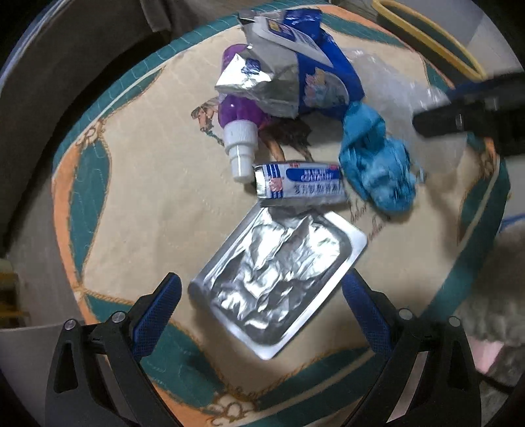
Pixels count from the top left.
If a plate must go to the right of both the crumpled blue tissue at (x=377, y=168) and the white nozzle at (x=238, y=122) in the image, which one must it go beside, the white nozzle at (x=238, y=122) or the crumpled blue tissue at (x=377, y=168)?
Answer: the crumpled blue tissue
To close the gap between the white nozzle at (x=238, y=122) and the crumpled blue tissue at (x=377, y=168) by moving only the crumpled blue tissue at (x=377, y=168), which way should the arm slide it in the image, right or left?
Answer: left
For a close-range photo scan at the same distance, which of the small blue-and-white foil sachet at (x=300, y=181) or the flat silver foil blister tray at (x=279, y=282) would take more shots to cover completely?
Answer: the flat silver foil blister tray
